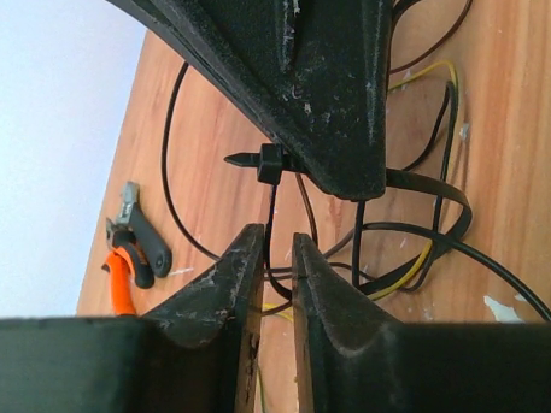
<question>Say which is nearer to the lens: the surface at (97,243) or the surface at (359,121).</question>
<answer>surface at (359,121)</answer>
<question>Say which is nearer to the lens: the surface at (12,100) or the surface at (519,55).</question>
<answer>surface at (519,55)</answer>
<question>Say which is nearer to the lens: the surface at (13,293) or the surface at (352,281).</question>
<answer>surface at (352,281)</answer>
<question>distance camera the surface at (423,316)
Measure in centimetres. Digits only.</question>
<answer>16.5</answer>
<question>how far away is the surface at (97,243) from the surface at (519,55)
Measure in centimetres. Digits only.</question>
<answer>56.7</answer>
